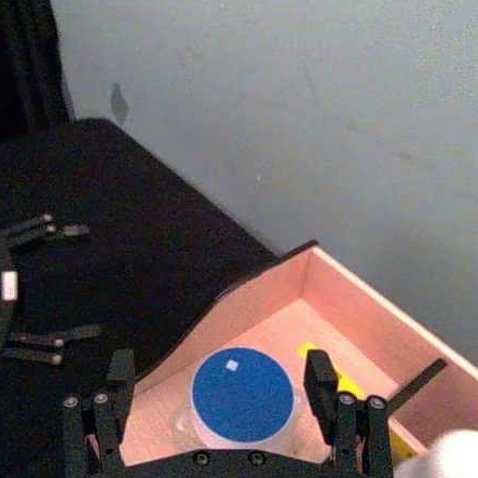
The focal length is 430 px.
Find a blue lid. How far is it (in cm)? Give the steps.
Pixel: (242, 393)
Opposite edges: (207, 360), (277, 430)
Size in pixels = √((277 - 207)² + (430 - 360)²) = 99 px
Actual size ≈ 5.0 cm
Distance from the camera = focal length · actual size / size in pixels = 430 · 5.0 / 99 = 21.7 cm
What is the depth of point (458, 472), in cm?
13.8
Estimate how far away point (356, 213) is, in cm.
37.7
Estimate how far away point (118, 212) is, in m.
0.558
